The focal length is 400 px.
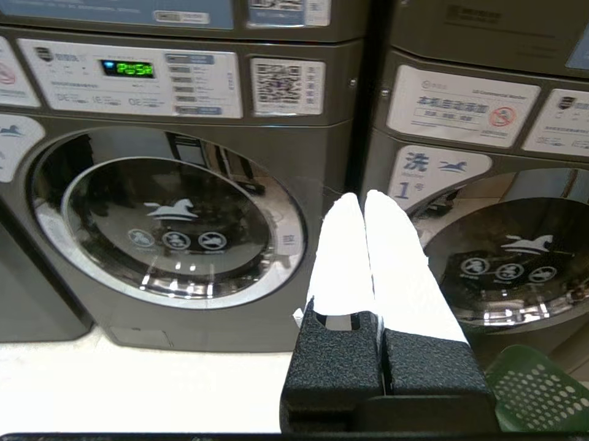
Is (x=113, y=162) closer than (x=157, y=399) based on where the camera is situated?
Yes

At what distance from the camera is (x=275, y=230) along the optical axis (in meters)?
0.817

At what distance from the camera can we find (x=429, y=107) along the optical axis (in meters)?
0.556

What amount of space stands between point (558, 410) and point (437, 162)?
79.8 cm

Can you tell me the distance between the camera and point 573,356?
1106 millimetres

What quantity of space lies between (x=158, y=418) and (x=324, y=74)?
1.036m

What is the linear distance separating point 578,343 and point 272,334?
0.885m

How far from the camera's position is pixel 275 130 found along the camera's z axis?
2.080 ft

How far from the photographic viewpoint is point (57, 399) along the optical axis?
1.174m

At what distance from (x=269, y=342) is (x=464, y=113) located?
34.72 inches

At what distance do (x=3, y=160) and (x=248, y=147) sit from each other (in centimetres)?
41.3

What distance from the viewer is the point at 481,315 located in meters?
0.884

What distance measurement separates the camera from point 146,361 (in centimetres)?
124.3

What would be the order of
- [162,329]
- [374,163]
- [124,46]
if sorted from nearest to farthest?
[124,46] < [374,163] < [162,329]

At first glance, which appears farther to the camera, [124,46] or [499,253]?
[499,253]

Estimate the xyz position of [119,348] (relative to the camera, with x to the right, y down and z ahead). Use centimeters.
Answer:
(-53.0, 39.0, 126.7)

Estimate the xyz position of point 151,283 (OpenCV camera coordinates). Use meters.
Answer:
(-0.331, 0.147, 0.971)

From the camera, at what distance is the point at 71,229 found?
840 mm

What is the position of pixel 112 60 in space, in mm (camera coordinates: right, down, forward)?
(-241, -214, 555)

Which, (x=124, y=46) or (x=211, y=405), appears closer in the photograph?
(x=124, y=46)

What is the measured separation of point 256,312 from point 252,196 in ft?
1.356

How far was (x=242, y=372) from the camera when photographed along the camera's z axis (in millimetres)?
1216

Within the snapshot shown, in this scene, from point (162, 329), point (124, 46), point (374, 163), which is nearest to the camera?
point (124, 46)
